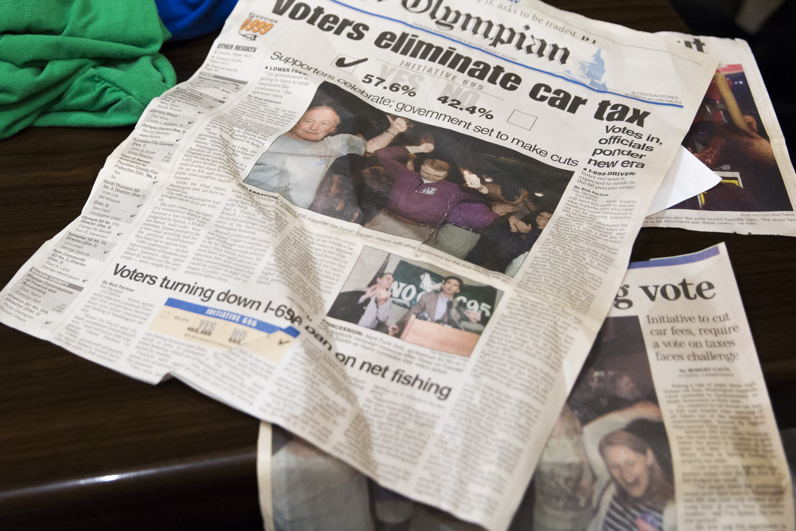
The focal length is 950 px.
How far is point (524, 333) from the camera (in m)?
0.580
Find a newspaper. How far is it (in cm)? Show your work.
Location: (375, 209)
Opposite edges: (5, 322), (715, 66)
Size in the image = √((715 − 5)² + (322 − 66)²) = 755 px
Real size ≈ 51.3 cm
Depth = focal length × real size ÷ size in the image = 950 × 51.3 ÷ 755 = 64.5 cm
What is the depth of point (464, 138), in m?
0.698
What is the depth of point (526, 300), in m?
0.597
